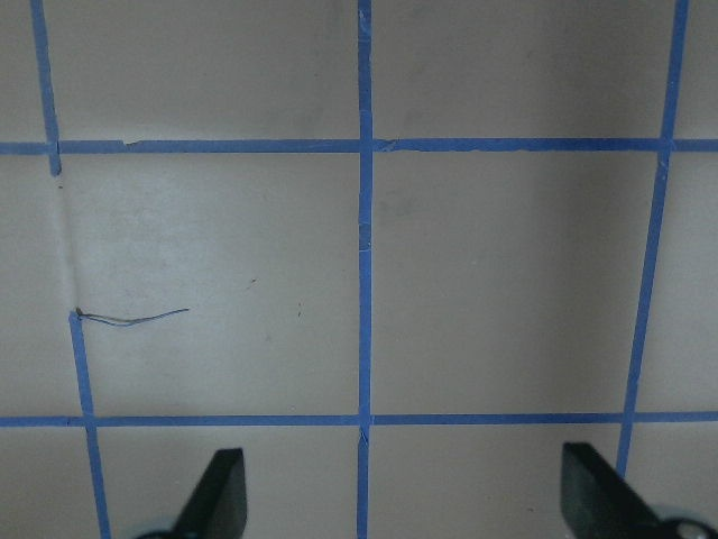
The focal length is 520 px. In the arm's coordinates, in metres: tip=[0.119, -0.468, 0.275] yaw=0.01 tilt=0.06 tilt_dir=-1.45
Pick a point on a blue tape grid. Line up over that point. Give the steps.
Blue tape grid: at (365, 145)
Where the gripper would land: (373, 279)
Offset right in the image ≈ -0.005 m
Offset up in the image ≈ 0.110 m
Image right, in the arm's axes = (cos(yaw), sin(yaw)) = (cos(0.01), sin(0.01)) = (1.000, 0.010)
Image up, in the arm's axes = (-sin(yaw), cos(yaw)) = (-0.010, 1.000)
Move = offset right * image right + offset up * image up = -0.005 * (1.000, 0.010) + 0.110 * (-0.010, 1.000) = (-0.006, 0.110) m
Goal = tip + move = (0.119, -0.468) + (-0.006, 0.110) = (0.113, -0.358) m
Length of the move = sqrt((-0.006)^2 + 0.110^2) = 0.110 m
Lined up to begin with (within 0.02 m)? 0.110 >= 0.02, so no
